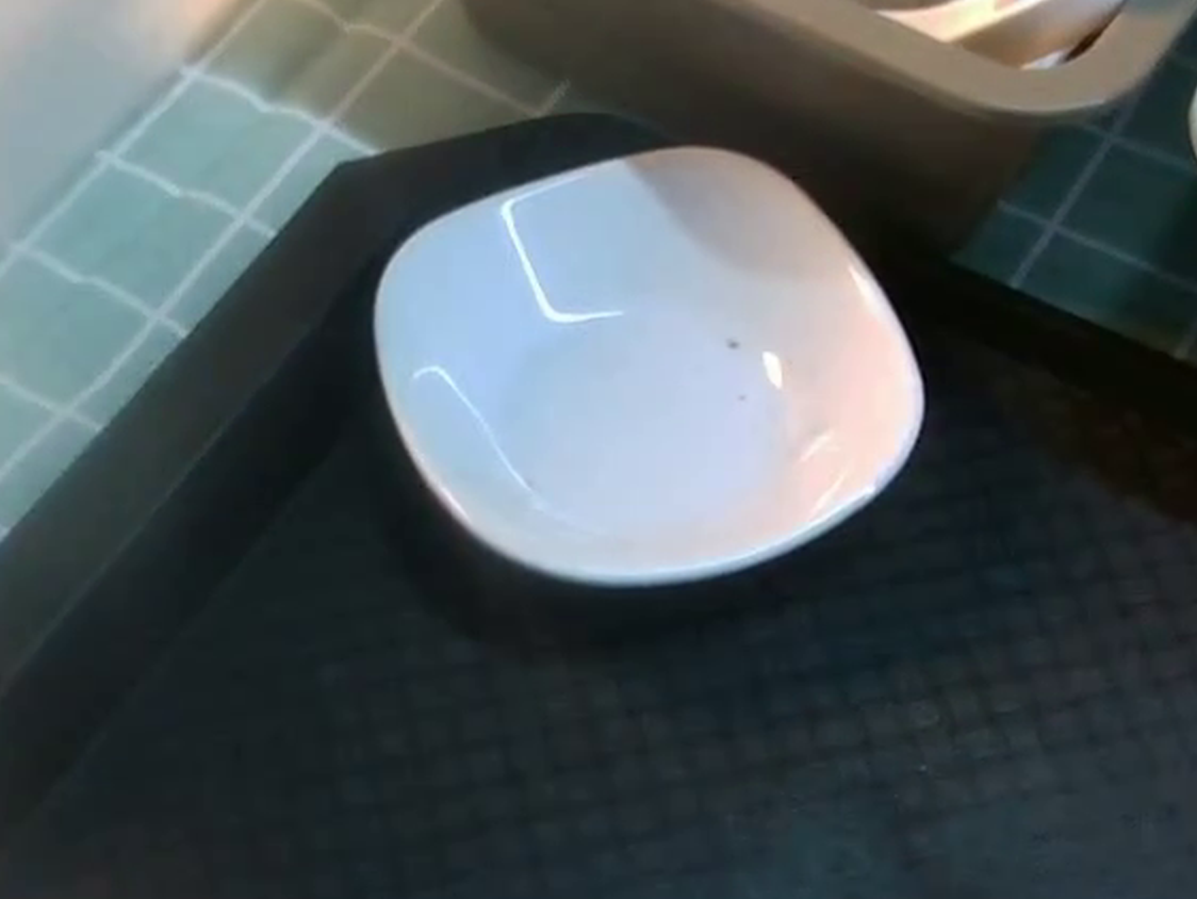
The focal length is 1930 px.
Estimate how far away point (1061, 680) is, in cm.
46.9
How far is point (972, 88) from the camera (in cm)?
44.5
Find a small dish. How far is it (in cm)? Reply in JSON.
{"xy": [652, 380], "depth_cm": 50.0}
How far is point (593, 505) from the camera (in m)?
0.478
